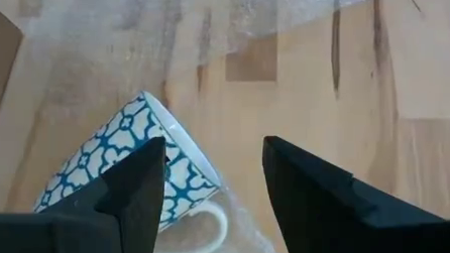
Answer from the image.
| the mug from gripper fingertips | 87 mm. |
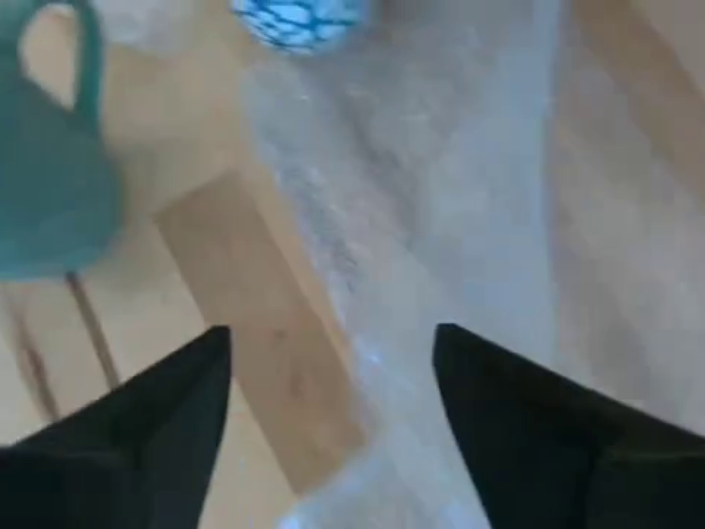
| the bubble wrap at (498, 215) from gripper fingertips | 123 mm. |
